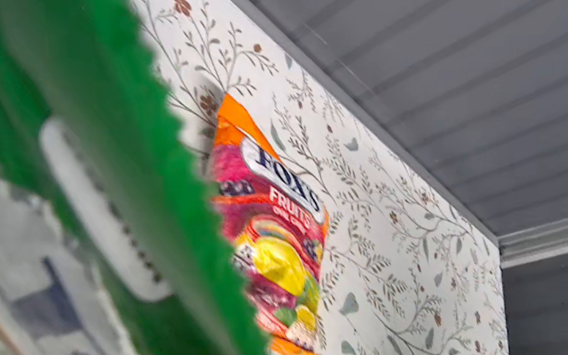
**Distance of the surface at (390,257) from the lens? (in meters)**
0.525

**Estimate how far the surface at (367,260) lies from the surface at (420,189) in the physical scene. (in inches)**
6.8

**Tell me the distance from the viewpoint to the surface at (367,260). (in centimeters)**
49.1

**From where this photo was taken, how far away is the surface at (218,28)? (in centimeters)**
43.3

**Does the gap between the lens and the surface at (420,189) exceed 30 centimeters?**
Yes.

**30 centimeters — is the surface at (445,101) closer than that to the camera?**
No.

